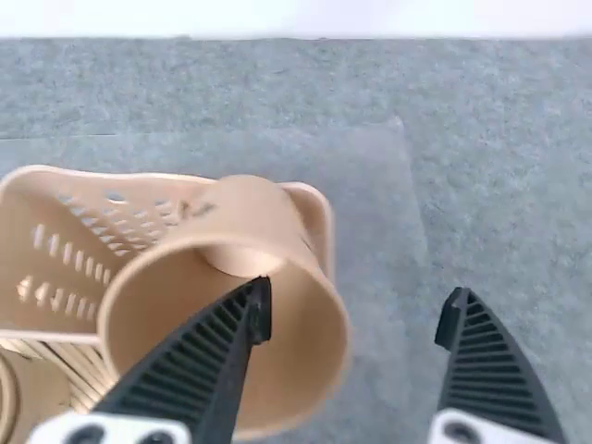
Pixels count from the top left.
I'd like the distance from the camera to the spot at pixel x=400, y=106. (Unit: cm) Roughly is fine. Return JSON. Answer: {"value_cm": 44}
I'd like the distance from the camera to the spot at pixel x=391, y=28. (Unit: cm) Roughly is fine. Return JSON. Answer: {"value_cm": 44}
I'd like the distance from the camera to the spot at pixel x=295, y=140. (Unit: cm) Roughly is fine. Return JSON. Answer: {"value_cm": 41}
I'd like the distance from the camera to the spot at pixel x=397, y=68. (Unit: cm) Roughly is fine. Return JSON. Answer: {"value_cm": 46}
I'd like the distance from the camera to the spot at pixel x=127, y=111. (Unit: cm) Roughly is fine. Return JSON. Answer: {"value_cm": 40}
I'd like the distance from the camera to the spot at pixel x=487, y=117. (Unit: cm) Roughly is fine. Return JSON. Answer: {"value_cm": 45}
